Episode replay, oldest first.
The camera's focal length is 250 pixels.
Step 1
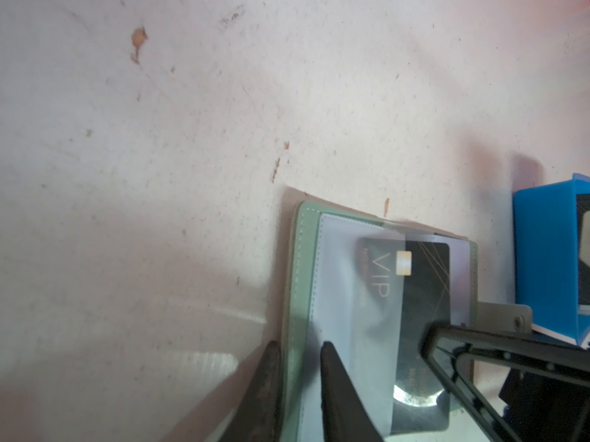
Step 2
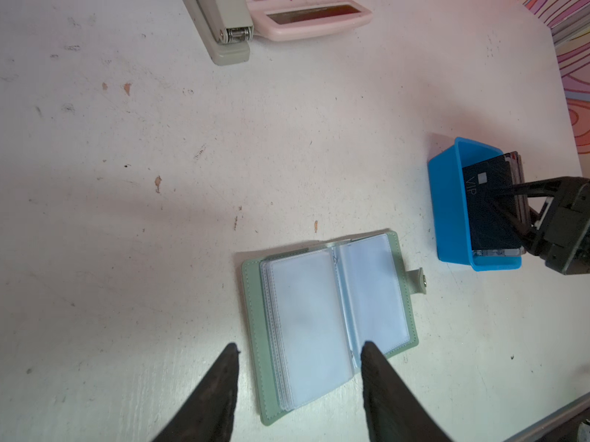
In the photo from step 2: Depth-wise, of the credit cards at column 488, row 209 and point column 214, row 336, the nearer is point column 214, row 336.
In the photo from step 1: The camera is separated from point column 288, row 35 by 4 inches.
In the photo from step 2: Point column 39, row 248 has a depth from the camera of 5 inches.
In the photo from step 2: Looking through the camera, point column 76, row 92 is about 6 inches away.
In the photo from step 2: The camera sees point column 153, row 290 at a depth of 6 inches.
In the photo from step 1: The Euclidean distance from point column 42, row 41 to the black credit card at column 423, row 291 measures 6 inches.
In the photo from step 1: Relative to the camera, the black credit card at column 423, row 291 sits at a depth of 5 inches.
